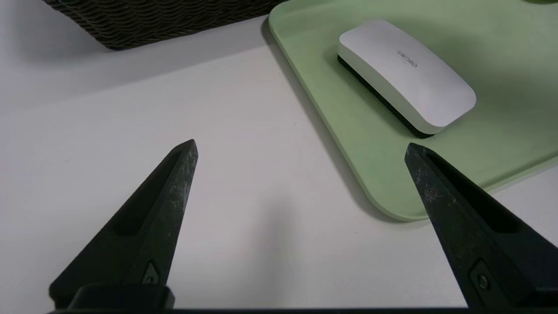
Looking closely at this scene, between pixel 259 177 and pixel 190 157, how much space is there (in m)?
0.117

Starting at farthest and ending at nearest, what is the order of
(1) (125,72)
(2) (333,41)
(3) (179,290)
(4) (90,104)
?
(2) (333,41), (1) (125,72), (4) (90,104), (3) (179,290)

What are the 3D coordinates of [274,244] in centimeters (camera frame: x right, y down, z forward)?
(-0.3, 6.2, 20.3)

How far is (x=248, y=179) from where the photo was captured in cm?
22.7

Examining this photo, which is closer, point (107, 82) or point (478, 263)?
point (478, 263)

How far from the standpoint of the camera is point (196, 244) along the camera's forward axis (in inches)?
7.96

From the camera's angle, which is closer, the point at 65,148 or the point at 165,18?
the point at 65,148

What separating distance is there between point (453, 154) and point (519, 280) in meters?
0.203

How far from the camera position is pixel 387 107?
0.259m

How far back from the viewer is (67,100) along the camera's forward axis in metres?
0.263

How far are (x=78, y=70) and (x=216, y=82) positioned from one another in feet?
0.468

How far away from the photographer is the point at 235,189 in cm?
22.3

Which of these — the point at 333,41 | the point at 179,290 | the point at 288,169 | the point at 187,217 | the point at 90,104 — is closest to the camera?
the point at 179,290

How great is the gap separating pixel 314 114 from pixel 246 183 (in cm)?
9.2

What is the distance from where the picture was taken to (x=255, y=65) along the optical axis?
11.34 inches

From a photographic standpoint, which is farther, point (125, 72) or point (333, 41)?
point (333, 41)

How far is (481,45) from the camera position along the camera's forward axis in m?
0.304

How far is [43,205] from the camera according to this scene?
214 millimetres

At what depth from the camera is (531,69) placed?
0.942ft

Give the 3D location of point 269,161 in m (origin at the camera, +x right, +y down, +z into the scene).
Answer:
(-0.008, 0.002, 0.236)

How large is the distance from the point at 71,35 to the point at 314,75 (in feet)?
0.884

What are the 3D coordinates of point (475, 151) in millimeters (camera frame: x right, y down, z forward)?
(170, -6, 240)

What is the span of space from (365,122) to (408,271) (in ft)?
0.412
